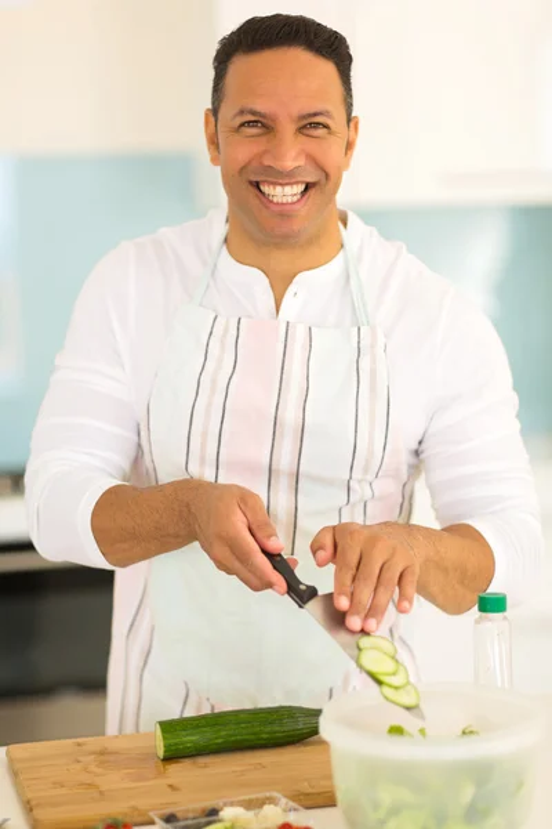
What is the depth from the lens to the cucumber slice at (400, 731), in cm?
167.1
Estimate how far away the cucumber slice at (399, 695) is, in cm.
169.5
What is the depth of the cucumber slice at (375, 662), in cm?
170.8
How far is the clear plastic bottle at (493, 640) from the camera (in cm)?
185.5
